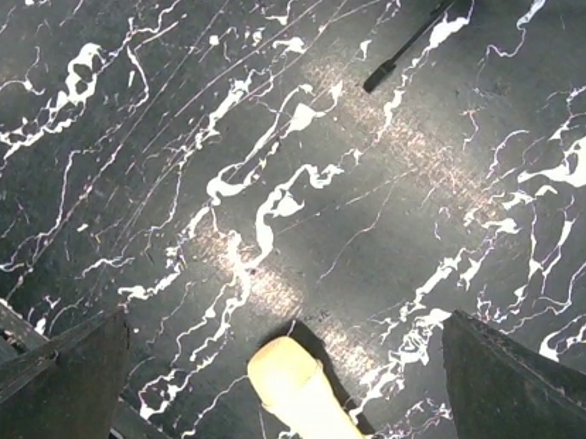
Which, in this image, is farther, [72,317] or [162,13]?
[72,317]

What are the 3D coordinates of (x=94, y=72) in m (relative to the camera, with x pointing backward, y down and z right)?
(-0.399, -0.104, -0.142)

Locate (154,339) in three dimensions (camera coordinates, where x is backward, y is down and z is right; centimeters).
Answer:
(-41.6, 9.1, -10.5)

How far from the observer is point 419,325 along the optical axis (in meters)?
0.396

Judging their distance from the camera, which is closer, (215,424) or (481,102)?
(481,102)

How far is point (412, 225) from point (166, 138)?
185 millimetres

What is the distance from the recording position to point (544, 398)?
88 mm

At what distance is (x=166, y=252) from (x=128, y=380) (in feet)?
0.348

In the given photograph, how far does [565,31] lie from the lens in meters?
0.367

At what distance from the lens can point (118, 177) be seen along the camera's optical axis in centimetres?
40.5

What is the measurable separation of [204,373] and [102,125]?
0.648ft

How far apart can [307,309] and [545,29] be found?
24.6 centimetres

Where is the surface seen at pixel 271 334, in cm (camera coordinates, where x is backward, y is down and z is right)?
(-40.7, 8.5, -1.6)

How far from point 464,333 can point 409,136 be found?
0.889 ft

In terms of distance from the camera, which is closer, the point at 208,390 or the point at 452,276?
the point at 452,276

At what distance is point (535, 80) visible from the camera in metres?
0.372

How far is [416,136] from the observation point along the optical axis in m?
0.382

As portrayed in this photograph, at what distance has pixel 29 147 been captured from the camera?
16.12 inches

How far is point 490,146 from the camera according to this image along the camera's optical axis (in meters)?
0.379

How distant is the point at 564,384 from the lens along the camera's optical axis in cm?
9.2
